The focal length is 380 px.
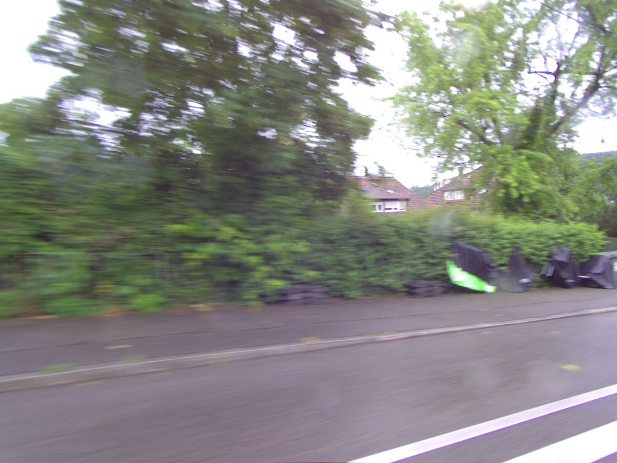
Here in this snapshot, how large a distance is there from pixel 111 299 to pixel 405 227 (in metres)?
5.75

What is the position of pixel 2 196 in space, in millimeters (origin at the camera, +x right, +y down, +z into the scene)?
(-4285, -471, 5532)

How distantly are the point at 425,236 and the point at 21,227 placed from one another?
23.9ft

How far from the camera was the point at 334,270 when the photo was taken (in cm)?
761

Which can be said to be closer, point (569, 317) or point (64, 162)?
point (64, 162)

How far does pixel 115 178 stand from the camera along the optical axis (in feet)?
19.9

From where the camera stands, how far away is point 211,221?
659cm

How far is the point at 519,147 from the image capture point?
14247 millimetres

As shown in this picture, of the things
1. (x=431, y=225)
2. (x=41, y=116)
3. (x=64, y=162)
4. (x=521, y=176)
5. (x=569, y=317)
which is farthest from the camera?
(x=521, y=176)

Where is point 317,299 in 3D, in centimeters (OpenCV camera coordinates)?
(19, 124, 717)

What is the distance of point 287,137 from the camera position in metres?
5.86

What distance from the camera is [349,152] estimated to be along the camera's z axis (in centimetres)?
831

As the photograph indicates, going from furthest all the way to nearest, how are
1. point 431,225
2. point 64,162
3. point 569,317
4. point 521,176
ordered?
1. point 521,176
2. point 431,225
3. point 569,317
4. point 64,162

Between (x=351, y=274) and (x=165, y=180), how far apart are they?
3875 mm

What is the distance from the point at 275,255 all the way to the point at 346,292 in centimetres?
168

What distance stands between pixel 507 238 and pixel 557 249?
6.24 feet

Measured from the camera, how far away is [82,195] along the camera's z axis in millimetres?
5956

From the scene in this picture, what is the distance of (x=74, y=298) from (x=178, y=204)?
6.65 ft

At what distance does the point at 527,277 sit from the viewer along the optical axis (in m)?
9.91

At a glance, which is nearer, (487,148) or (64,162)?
(64,162)

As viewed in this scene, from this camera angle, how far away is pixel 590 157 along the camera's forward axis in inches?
1282

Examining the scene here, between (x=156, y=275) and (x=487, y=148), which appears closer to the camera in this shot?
(x=156, y=275)

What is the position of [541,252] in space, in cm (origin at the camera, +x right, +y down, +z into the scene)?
(629, 53, 999)
